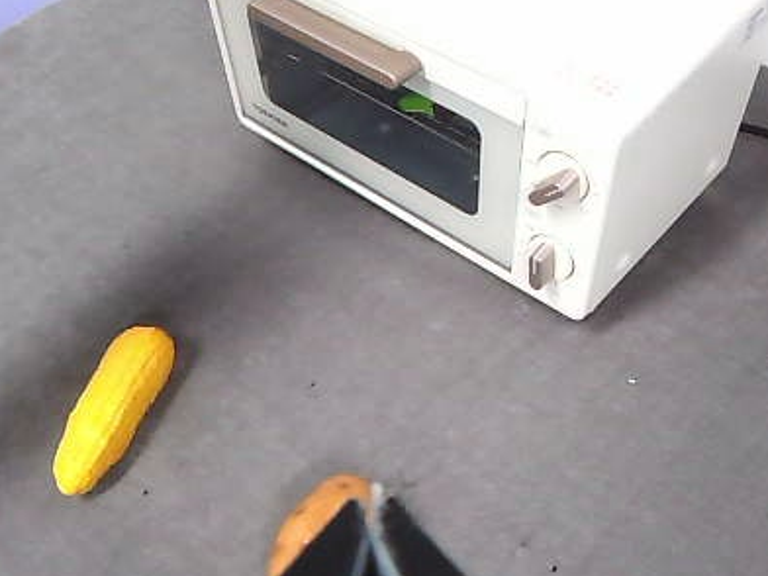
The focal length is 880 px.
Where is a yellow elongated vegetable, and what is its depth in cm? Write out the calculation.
Pixel: (134, 367)
Edge pixels: (63, 492), (158, 327)
Size in pixels = √((158 − 63)² + (492 − 327)²) = 190 px
Real size ≈ 13.1 cm
Distance = focal length × real size / size in pixels = 880 × 13.1 / 190 = 60.7 cm
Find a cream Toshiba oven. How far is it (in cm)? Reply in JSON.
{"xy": [518, 63], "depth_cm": 53.3}
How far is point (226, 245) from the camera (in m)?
0.73
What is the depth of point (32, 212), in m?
0.77
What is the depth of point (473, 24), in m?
0.56
